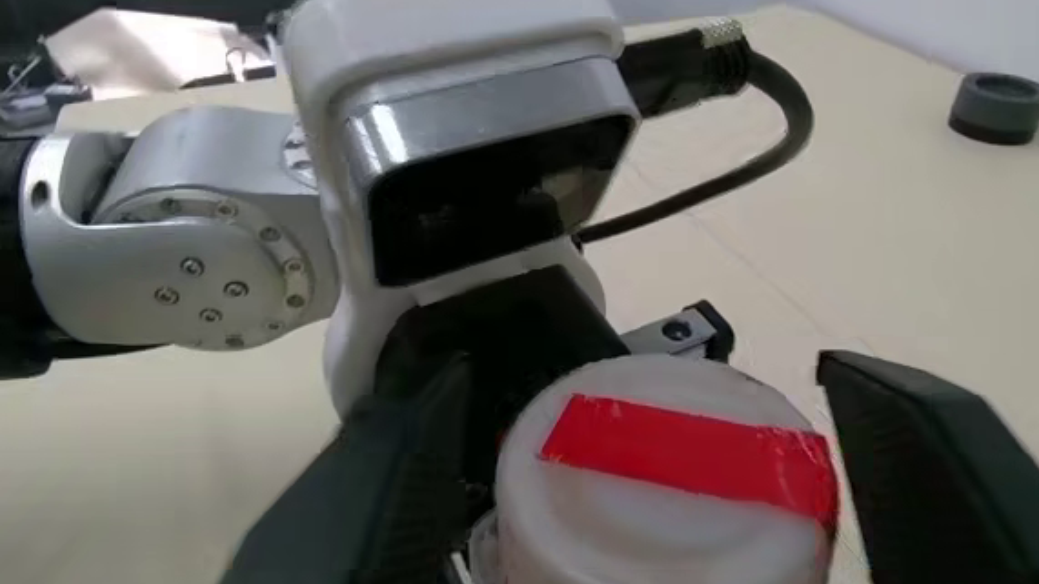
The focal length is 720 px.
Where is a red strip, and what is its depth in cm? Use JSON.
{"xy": [774, 466], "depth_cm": 8.3}
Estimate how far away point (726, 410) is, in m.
0.089
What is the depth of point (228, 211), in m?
0.177
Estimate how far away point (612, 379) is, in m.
0.094
